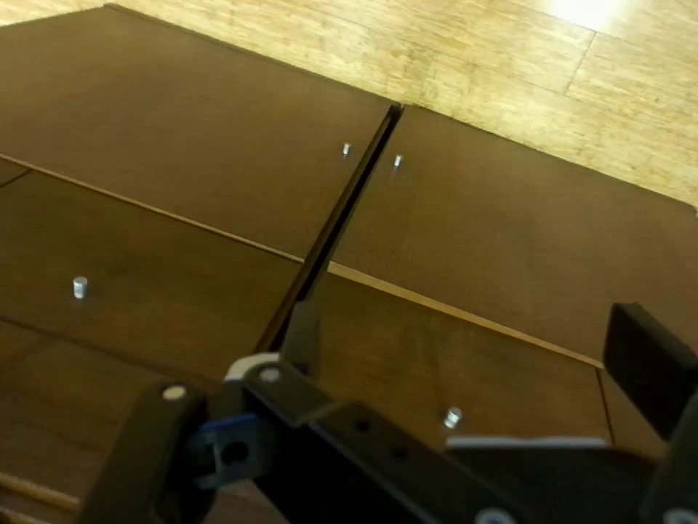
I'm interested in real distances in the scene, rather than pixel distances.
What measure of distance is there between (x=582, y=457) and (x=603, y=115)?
123.1 centimetres

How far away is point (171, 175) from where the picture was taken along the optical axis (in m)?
0.716

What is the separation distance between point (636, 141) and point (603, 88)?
0.148 metres

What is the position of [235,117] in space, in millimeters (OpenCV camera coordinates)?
(-192, -246, 914)

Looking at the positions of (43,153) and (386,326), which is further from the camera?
(43,153)

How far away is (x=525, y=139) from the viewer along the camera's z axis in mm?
1213

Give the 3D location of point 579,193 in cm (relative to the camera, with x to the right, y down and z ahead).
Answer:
(46.9, -14.0, 107.1)

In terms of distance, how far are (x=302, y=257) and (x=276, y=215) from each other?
9.0 centimetres

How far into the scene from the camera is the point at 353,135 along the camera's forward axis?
0.993 metres

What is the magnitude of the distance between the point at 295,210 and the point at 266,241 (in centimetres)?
9.0

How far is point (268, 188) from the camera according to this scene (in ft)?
2.485

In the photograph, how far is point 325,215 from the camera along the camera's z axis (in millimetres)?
743

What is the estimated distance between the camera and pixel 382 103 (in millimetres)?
1177

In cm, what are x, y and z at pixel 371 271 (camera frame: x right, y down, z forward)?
(2.9, 1.1, 65.9)

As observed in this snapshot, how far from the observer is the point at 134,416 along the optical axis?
0.103m

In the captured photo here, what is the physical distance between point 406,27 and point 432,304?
0.736m

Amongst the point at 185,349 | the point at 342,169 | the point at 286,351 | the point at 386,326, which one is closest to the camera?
the point at 286,351

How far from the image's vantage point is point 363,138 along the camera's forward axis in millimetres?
994

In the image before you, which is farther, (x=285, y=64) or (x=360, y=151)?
(x=285, y=64)

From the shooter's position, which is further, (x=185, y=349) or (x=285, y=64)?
(x=285, y=64)

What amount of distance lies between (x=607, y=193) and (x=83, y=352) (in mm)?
1038

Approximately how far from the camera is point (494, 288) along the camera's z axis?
70.4 cm

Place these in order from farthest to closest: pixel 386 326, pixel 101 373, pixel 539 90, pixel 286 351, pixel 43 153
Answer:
pixel 539 90 > pixel 43 153 > pixel 386 326 > pixel 101 373 > pixel 286 351
